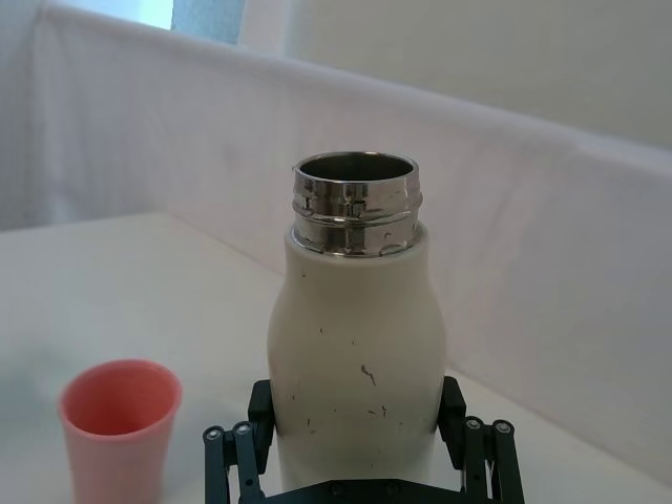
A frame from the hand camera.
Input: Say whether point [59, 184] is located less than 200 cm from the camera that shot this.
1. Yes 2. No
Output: 1
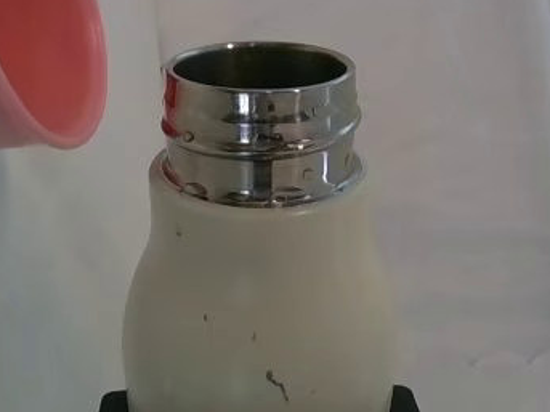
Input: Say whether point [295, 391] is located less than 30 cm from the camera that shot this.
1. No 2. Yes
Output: 2
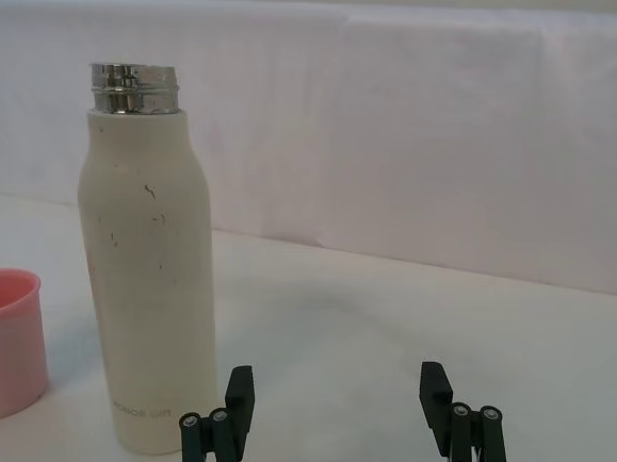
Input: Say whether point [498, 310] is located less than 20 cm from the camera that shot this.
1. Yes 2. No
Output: 2
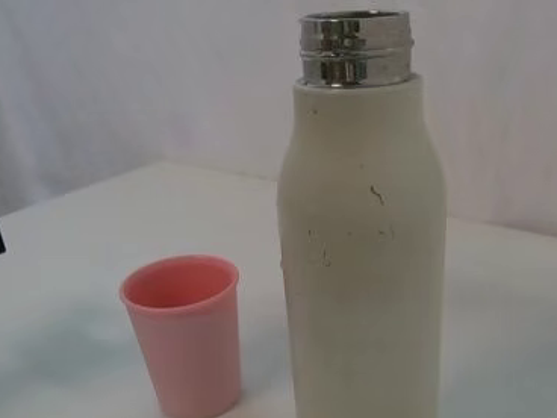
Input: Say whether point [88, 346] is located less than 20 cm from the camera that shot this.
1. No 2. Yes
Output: 1
